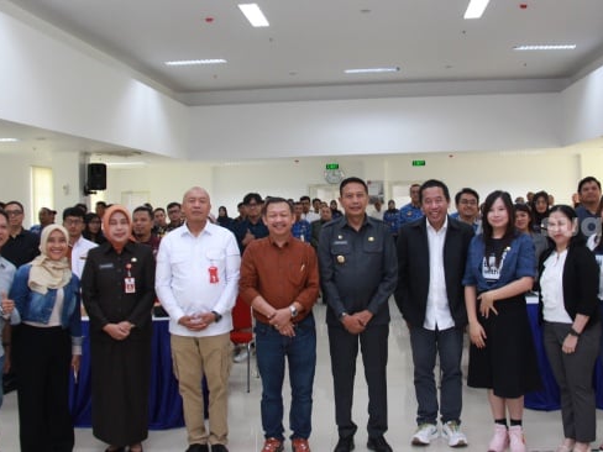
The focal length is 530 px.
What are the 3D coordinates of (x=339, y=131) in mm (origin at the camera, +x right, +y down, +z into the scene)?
(845, -2103, 11790)

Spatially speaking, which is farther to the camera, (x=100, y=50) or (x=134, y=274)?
(x=100, y=50)

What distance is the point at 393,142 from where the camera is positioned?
11694 mm

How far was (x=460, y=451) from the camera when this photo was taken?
3.14 metres

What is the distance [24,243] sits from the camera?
4938mm

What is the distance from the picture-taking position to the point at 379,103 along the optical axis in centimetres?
1169

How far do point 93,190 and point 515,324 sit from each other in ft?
30.5

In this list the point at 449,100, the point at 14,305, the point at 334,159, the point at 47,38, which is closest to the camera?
the point at 14,305

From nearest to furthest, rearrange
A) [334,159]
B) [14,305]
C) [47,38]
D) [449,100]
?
[14,305] < [47,38] < [449,100] < [334,159]

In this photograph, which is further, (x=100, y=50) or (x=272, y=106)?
(x=272, y=106)

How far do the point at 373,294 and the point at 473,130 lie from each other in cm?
931

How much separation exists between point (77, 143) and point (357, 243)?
7287 millimetres

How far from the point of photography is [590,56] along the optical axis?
1005cm

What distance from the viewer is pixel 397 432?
11.5ft

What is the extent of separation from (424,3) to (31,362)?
262 inches

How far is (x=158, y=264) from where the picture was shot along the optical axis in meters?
3.20

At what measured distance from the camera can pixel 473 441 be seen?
3.29 metres

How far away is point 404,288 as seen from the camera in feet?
10.8

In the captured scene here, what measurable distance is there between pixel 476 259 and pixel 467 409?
1.43 m

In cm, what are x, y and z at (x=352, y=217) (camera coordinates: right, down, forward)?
(31, -5, 317)

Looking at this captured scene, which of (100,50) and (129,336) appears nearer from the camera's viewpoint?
(129,336)

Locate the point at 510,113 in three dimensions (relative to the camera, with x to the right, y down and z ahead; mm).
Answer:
(4591, -2480, 11375)

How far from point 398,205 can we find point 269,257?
39.1 feet
